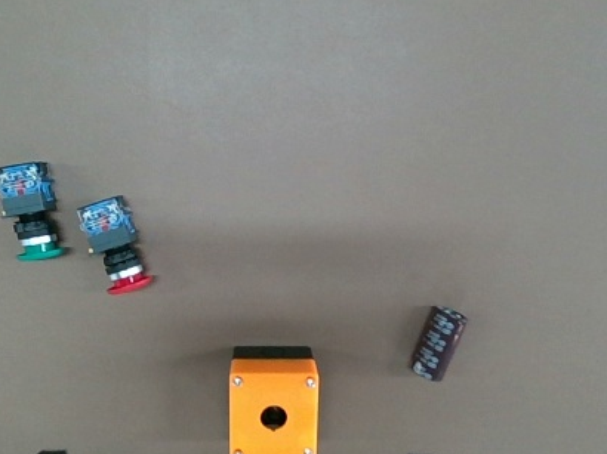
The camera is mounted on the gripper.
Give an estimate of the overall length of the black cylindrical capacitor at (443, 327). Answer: 0.066 m or so.
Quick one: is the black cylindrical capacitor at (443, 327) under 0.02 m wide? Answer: no
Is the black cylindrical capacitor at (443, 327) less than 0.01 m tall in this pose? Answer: no
